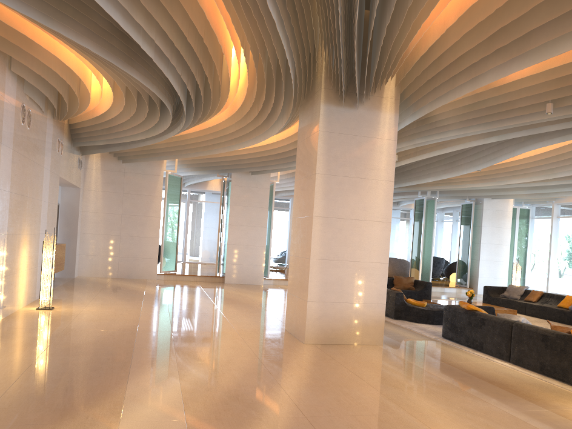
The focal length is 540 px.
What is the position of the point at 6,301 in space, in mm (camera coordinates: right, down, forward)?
(-4371, 1367, 8572)

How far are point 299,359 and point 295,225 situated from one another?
8.63ft

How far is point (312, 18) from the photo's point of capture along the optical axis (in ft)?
19.8

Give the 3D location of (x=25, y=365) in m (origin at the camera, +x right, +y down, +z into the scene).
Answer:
(-2.73, 1.59, 5.70)

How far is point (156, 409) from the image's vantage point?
14.7ft

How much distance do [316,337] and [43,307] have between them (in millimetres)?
5095

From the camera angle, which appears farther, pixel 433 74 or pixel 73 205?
pixel 73 205

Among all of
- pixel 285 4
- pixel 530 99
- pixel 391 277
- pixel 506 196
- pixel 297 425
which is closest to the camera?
pixel 297 425

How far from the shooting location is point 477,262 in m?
19.4

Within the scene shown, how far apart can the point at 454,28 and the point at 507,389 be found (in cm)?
409

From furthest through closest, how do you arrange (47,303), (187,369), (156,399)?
(47,303) > (187,369) > (156,399)

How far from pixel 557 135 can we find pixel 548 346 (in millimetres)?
4293

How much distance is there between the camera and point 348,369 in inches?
248

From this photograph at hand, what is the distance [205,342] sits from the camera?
24.5ft

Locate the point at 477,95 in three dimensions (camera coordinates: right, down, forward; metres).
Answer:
(2.96, -1.84, 8.27)

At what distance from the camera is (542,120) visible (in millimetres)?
7883

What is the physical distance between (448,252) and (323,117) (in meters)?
20.2

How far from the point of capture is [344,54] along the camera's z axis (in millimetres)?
6212

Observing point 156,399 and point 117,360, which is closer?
point 156,399

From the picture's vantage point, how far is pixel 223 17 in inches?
253

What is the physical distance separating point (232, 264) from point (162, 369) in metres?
11.3

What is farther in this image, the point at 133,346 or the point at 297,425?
the point at 133,346

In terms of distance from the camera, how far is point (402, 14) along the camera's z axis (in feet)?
18.0
